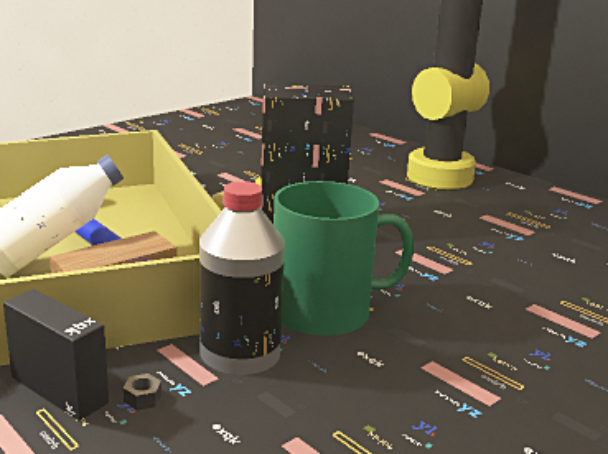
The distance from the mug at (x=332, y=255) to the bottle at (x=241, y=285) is 9.9 centimetres.
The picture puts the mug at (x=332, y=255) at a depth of 65.7 centimetres.
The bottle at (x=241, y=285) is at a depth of 59.2 centimetres.
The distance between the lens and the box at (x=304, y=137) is 81.1 centimetres.
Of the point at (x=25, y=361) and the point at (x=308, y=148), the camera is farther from the point at (x=308, y=148).
